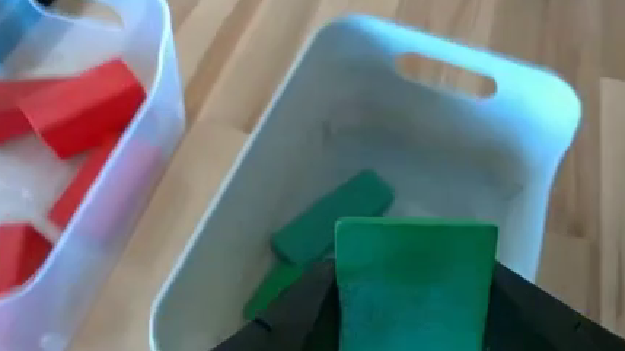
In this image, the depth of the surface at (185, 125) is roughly 31 centimetres.
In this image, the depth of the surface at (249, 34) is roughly 36 centimetres.
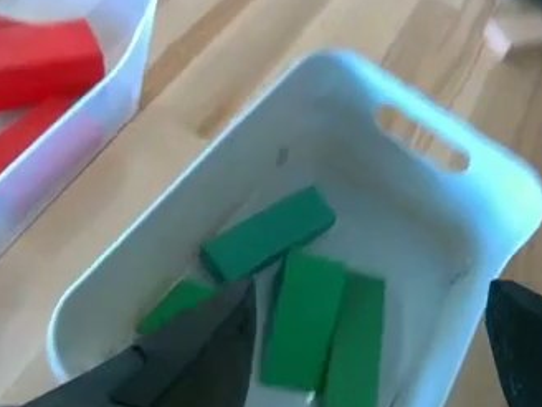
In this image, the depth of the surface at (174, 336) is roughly 8 centimetres.
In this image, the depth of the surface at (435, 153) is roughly 35 centimetres.
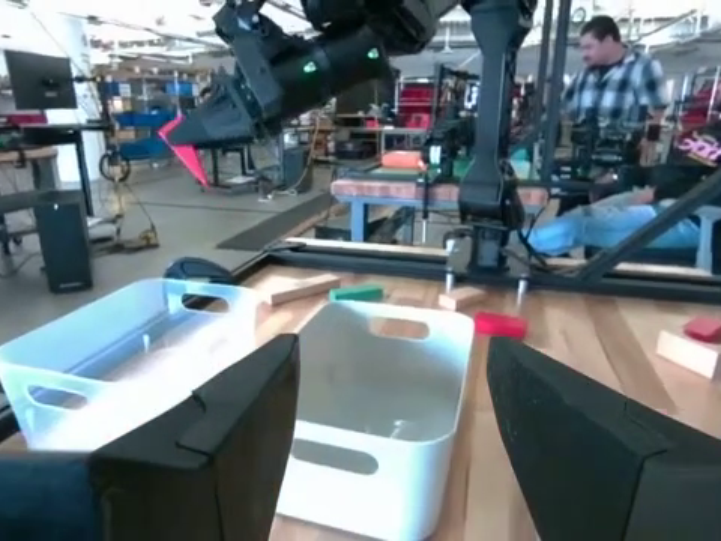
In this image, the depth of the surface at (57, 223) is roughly 303 centimetres.
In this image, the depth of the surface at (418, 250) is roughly 90 centimetres.
